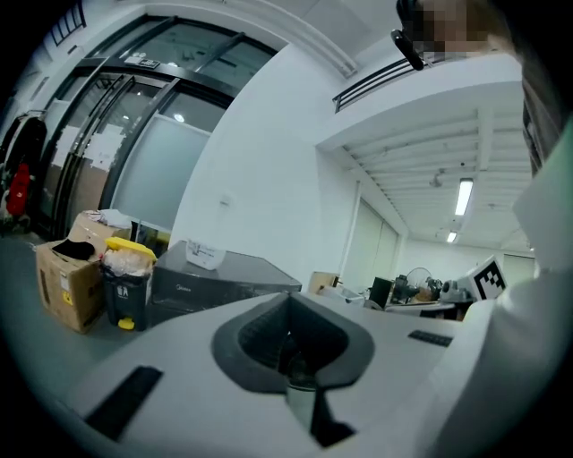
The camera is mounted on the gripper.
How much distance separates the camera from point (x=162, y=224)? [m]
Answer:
Roughly 1.154 meters from the viewpoint.
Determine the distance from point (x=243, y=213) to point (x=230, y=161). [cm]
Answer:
Somewhere around 52.3 centimeters.
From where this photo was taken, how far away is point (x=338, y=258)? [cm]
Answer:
That's 211.3 centimeters.
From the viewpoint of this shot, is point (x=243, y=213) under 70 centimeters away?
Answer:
no
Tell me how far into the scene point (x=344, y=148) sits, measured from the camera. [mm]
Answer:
1887 millimeters, roughly.
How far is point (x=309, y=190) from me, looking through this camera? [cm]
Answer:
Somewhere near 167.4 centimeters.
